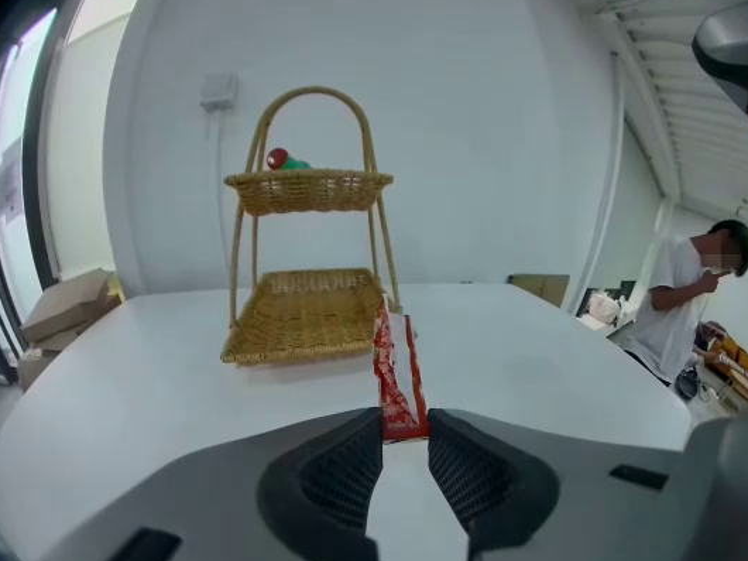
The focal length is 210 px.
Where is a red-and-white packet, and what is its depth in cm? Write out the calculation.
Location: (395, 366)
Edges: (374, 371), (418, 366)
Span in the image = sqrt((418 - 374)^2 + (371 - 366)^2) = 44 px
Actual span: about 2.5 cm
Depth = focal length * actual span / span in the image = 210 * 2.5 / 44 = 11.9 cm
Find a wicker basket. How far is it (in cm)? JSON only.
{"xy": [298, 314], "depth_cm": 32.6}
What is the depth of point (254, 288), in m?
0.315
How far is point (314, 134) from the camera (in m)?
0.429
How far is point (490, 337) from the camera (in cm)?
36.9
